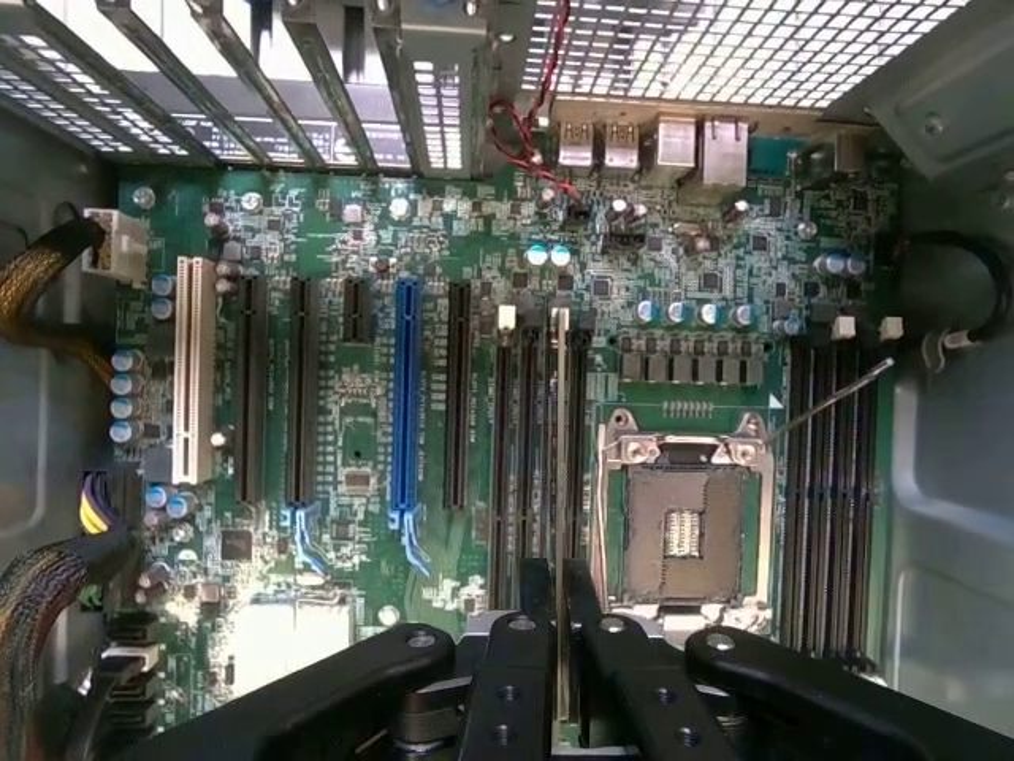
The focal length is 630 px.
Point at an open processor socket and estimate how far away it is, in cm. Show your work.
Location: (693, 511)
Endpoints: (592, 524), (771, 528)
Apparent size = sqrt((771 - 592)^2 + (528 - 524)^2) = 179 px
Physical size: about 7.7 cm
Distance = focal length * physical size / apparent size = 630 * 7.7 / 179 = 27.1 cm
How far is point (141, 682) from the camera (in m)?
0.241
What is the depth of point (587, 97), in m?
0.218
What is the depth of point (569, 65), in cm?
19.5
